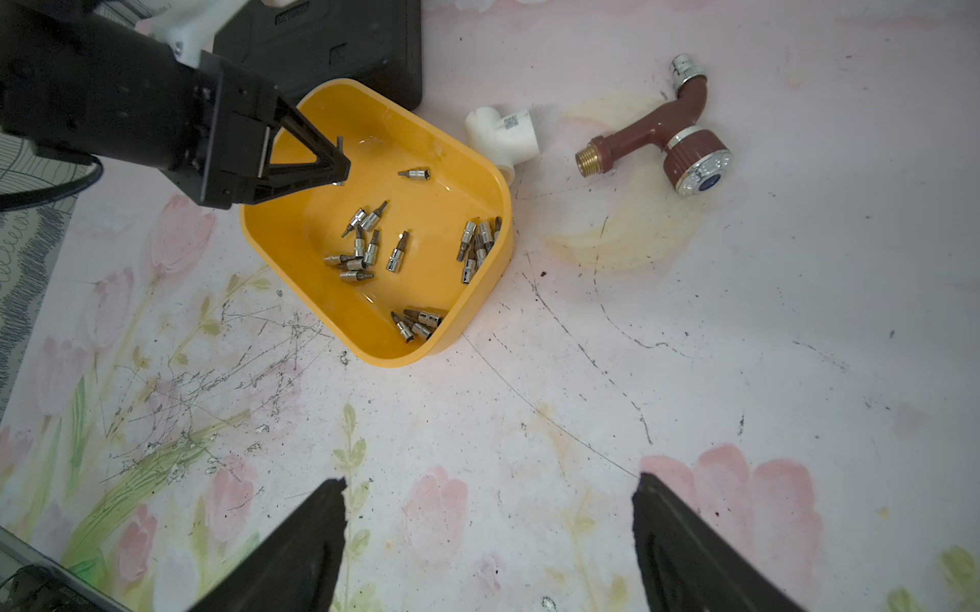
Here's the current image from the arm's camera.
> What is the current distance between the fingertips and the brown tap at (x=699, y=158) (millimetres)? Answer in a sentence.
Measured from the fingertips, the brown tap at (x=699, y=158) is 244 millimetres away.
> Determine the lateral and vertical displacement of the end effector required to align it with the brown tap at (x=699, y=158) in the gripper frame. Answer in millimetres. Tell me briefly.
Move the gripper 143 millimetres right and 63 millimetres up.
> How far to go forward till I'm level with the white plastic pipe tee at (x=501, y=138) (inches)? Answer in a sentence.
Projected onto the approach axis, the distance from the fingertips to the white plastic pipe tee at (x=501, y=138) comes to 9.7 inches.
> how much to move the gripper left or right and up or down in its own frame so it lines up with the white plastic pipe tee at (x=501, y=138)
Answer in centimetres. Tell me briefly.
It's 1.1 centimetres right and 7.1 centimetres up.
